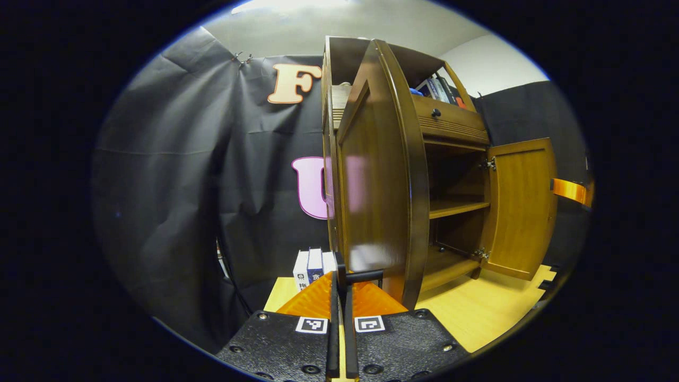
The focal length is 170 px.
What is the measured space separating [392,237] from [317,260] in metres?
0.317

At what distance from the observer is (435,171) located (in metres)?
0.744

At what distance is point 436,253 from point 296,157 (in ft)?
2.661

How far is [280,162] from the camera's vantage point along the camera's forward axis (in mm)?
684

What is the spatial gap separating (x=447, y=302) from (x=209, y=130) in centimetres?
102.4

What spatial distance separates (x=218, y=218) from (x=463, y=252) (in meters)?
0.979

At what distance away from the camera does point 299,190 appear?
2.358ft

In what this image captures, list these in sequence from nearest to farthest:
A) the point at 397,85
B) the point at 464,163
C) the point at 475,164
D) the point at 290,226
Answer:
the point at 397,85
the point at 475,164
the point at 464,163
the point at 290,226

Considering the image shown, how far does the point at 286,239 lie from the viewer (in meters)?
0.699

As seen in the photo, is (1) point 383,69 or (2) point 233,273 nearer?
(1) point 383,69

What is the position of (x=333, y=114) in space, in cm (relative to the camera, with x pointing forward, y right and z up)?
(32.7, -0.9, 19.2)

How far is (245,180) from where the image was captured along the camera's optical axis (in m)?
0.589

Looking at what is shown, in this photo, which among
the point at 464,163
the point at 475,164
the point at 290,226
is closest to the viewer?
the point at 475,164

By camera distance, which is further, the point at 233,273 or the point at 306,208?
the point at 306,208

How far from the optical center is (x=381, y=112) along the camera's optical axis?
0.402 ft

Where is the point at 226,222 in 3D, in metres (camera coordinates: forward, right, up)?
(0.500, -0.396, -0.113)

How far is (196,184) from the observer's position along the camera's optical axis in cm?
36.7

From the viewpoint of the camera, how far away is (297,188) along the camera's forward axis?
712 millimetres

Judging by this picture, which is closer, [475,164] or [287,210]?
[475,164]

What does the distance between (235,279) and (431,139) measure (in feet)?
2.768

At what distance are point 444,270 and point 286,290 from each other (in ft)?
2.099

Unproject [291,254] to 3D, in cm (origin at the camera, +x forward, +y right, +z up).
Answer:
(70.7, -21.1, -31.2)

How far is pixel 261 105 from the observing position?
618 millimetres
